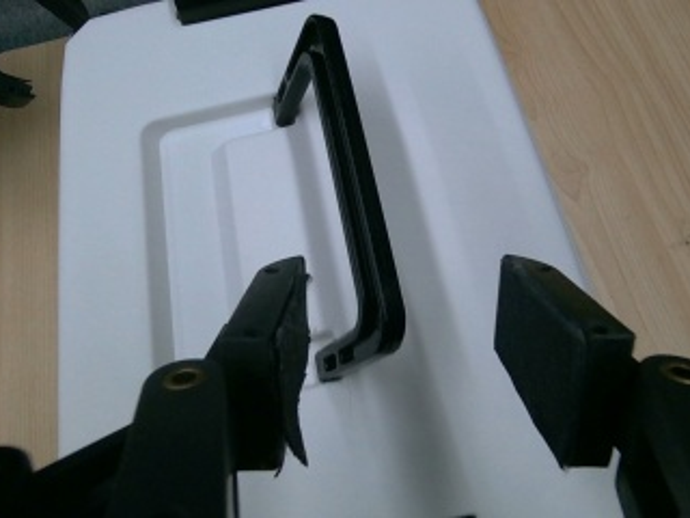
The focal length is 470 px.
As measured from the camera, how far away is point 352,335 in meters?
0.13

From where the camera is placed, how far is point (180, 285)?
0.17 meters

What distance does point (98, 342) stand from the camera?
0.529 ft

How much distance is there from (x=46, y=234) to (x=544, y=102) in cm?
37.2

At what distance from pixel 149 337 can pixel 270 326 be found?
0.336 ft

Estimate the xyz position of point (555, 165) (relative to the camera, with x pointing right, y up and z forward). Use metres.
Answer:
(0.145, 0.065, 0.317)

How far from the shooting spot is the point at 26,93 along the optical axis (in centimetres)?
29.5

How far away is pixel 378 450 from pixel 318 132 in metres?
0.11

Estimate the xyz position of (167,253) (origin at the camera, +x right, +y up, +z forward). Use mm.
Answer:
(-67, 2, 178)

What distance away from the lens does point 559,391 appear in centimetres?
7.4

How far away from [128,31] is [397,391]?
194mm

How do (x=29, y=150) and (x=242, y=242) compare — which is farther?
(x=29, y=150)

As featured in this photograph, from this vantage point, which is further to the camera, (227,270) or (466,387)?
(227,270)

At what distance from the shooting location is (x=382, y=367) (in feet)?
0.48

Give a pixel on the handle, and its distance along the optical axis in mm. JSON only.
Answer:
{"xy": [348, 206], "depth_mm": 131}

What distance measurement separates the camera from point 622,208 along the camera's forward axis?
0.988 ft

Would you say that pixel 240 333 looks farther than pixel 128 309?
No

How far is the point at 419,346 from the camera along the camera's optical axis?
148mm
